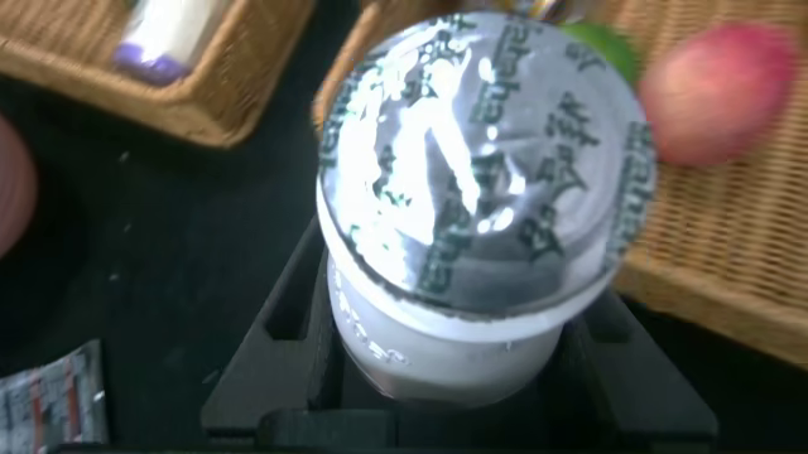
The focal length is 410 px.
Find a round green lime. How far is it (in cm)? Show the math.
Pixel: (596, 35)
Endpoints: (579, 22), (639, 70)
Span in the image = sqrt((639 - 579)^2 + (70 - 22)^2) = 77 px
Physical span: about 4.4 cm
Distance = focal length * physical span / span in the image = 410 * 4.4 / 77 = 23.4 cm
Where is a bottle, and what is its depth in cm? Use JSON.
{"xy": [486, 178], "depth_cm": 5.8}
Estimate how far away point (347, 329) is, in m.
0.090
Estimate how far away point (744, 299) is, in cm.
17.6
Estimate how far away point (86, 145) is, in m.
0.312
